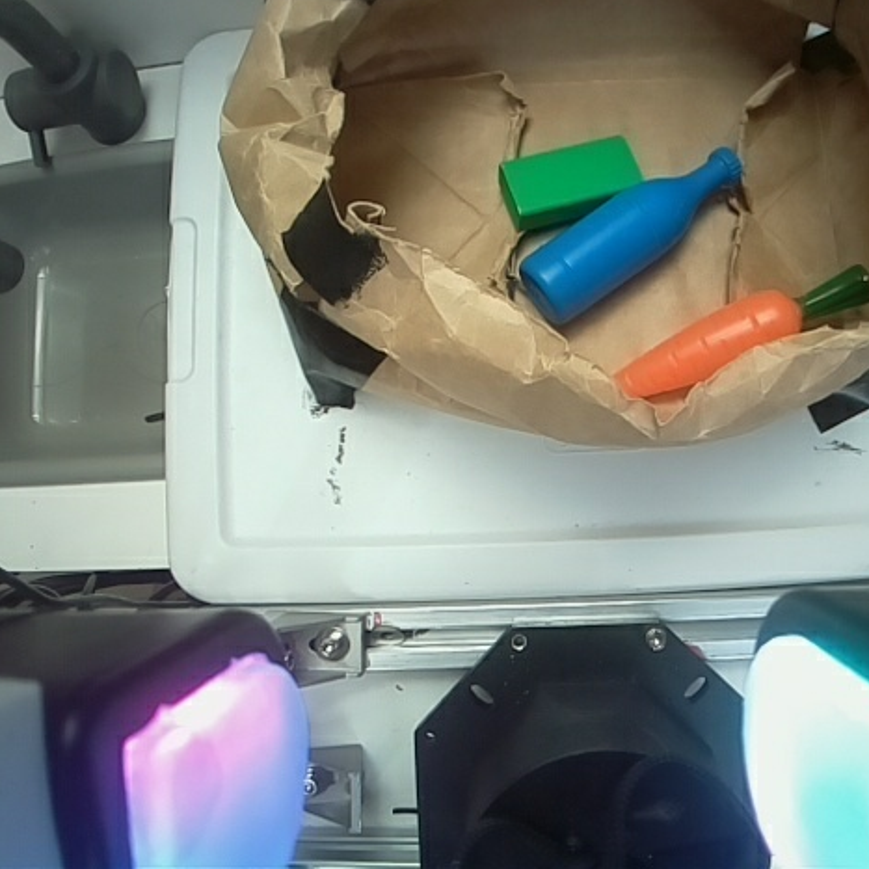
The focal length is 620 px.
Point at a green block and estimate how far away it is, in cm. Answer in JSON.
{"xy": [570, 177], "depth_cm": 27.4}
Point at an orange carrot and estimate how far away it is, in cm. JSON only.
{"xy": [719, 343], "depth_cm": 26.0}
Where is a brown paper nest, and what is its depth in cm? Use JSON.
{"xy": [497, 360], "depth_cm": 17.0}
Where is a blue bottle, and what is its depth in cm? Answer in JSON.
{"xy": [624, 240], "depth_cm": 26.2}
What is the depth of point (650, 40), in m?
0.30
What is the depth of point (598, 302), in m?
0.29
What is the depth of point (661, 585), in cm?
28.1
